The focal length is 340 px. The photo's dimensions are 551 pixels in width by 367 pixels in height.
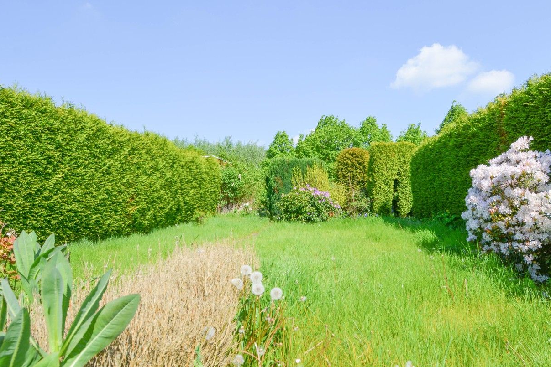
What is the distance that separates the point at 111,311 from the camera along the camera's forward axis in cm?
116

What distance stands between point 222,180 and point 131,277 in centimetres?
1591

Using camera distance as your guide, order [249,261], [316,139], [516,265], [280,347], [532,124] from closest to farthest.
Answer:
[280,347], [249,261], [516,265], [532,124], [316,139]

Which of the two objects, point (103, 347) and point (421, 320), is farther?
point (421, 320)

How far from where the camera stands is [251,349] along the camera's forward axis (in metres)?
2.24

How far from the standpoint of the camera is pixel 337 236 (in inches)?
305

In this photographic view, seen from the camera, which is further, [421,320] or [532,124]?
[532,124]

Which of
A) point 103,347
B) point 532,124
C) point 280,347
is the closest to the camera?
point 103,347

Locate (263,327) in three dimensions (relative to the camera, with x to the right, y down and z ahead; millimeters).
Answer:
(-79, 1021, 2375)

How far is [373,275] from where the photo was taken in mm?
4089

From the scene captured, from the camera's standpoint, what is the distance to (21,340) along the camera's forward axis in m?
1.01

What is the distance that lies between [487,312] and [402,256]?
221 centimetres

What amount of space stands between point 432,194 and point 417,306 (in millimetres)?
7444

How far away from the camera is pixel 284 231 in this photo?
893cm

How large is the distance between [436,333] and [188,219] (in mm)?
12036

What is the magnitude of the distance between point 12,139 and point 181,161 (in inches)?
247

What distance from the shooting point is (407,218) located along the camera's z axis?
11.4 meters

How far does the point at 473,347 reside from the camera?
2.06m

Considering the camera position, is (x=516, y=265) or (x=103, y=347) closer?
(x=103, y=347)

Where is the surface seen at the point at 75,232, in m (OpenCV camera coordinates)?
(-4.41, 1.11, 8.00)

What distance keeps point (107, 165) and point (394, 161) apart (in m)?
9.87

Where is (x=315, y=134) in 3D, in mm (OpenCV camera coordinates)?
(4102, -4890, 33702)

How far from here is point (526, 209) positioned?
3.66 metres
